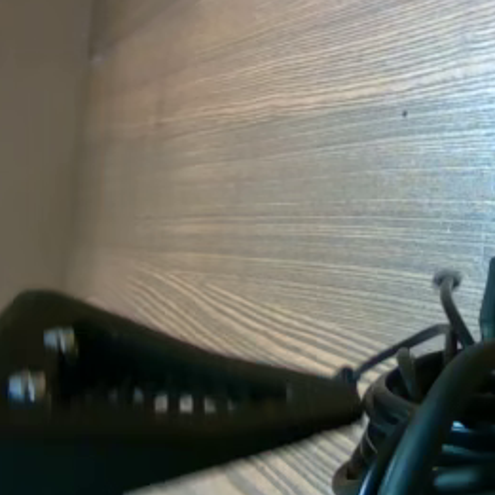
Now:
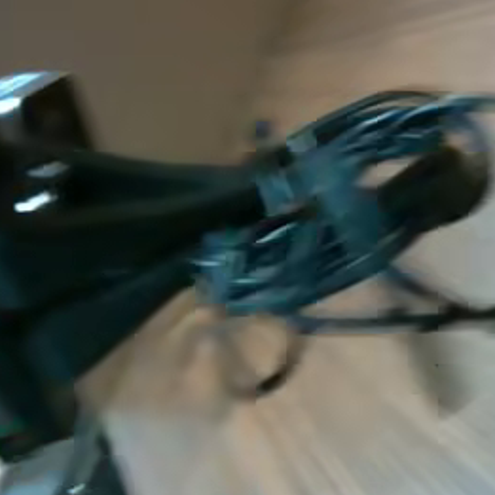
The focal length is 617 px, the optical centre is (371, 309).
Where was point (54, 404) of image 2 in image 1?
moved
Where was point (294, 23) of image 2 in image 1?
[110, 15]
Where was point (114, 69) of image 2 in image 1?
out of view
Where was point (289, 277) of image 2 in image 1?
moved
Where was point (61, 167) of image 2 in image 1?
moved
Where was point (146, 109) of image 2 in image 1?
out of view
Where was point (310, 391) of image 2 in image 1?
hidden
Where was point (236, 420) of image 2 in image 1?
hidden
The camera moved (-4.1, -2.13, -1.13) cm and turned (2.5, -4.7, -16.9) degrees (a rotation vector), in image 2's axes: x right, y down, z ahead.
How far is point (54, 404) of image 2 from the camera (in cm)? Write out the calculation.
Same point in image 1: it moved, so can't triangulate
Estimated depth ≈ 17.3 cm
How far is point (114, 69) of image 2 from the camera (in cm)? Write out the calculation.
Same point in image 1: out of view, so can't triangulate
Estimated depth ≈ 69.5 cm
